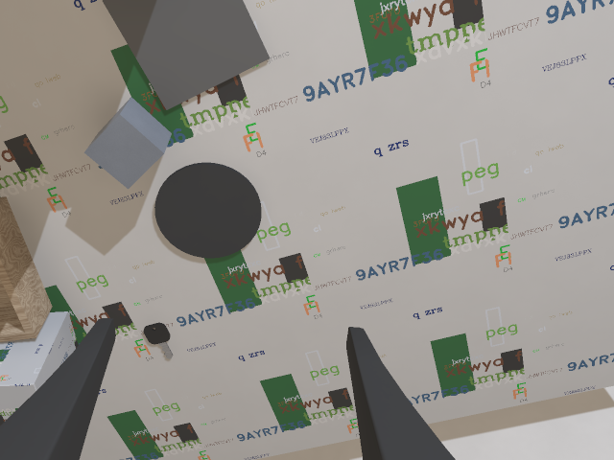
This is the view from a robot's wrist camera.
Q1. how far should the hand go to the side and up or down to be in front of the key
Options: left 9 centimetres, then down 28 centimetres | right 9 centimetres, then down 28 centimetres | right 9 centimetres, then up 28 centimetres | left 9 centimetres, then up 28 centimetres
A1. left 9 centimetres, then down 28 centimetres

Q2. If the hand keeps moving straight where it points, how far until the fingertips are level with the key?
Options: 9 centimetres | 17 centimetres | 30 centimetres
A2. 30 centimetres

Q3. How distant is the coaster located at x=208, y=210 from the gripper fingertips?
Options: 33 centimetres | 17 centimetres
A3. 33 centimetres

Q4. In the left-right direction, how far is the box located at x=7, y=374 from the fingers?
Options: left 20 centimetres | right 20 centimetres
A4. left 20 centimetres

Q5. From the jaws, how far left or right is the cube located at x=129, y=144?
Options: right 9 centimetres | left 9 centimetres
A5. left 9 centimetres

